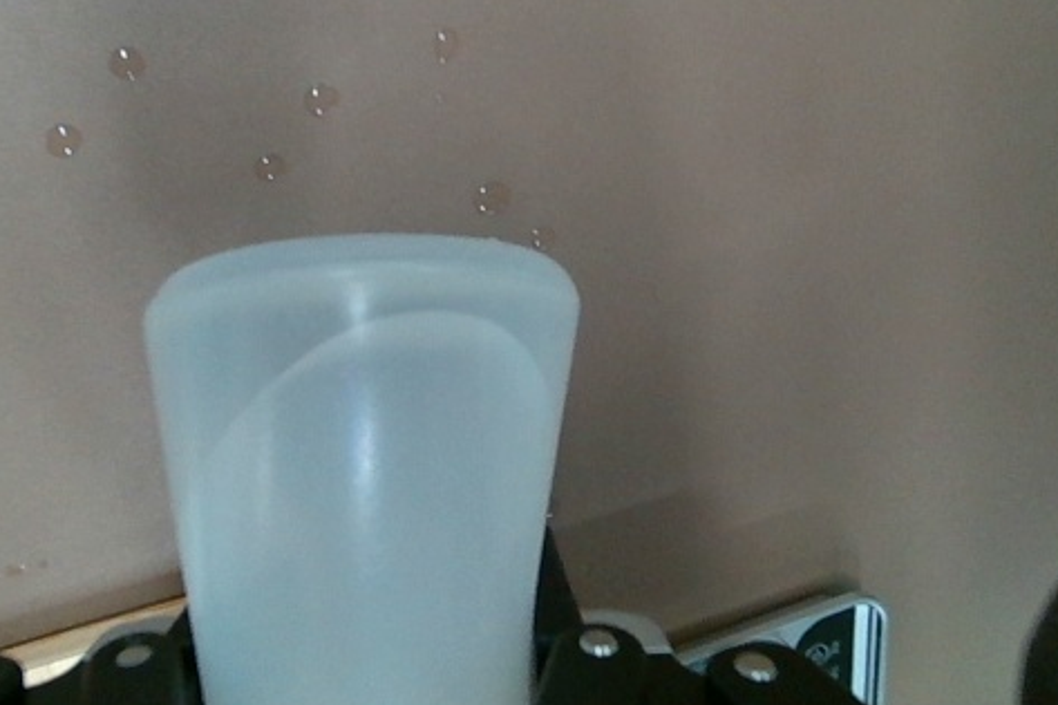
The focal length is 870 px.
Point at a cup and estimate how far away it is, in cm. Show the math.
Pixel: (361, 390)
Edges: (173, 509), (544, 509)
Apparent span = 544 − 173 = 371 px
Actual span ≈ 5.5 cm
Distance = focal length × actual span / apparent span = 870 × 5.5 / 371 = 12.9 cm
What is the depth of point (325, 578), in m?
0.12
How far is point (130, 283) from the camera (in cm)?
27.0
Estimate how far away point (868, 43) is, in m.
0.32
